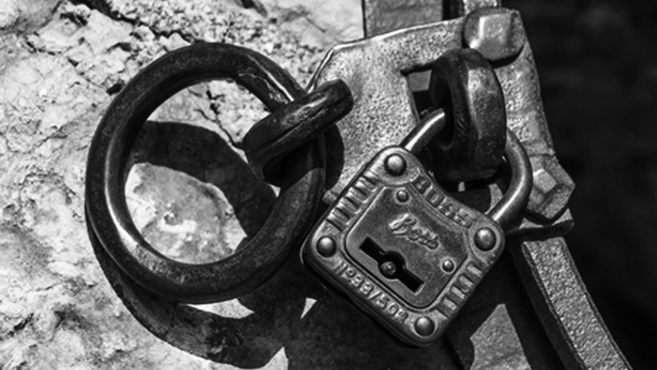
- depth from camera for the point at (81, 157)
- 0.614 m
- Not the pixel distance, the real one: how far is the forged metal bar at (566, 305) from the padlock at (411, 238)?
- 0.058 m
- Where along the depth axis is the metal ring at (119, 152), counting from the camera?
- 0.601 m
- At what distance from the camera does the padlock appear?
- 0.596 m
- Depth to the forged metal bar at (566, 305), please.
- 0.618 m
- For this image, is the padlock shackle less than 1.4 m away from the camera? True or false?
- true
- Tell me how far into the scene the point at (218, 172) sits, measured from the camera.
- 0.626 m
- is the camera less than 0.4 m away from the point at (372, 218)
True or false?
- false
